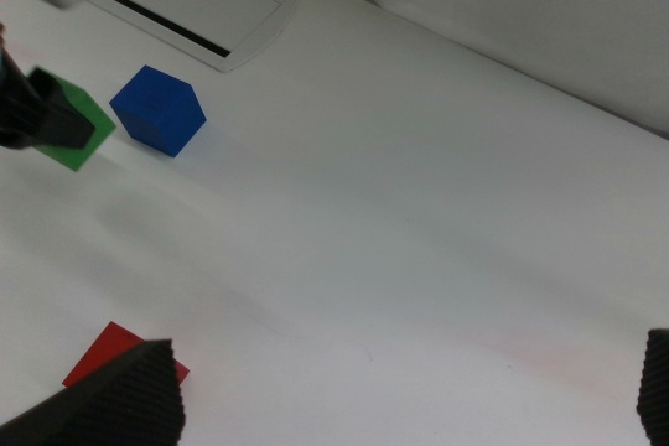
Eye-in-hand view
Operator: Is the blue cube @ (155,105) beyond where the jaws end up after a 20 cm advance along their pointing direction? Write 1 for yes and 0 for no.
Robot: 1
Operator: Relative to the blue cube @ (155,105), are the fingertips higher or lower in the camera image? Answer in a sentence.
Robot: The fingertips are lower in the camera image.
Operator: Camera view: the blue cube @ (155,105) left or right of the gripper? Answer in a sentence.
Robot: Relative to my fingers, the blue cube @ (155,105) is on my left.
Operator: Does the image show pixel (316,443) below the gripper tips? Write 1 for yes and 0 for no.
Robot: 1.
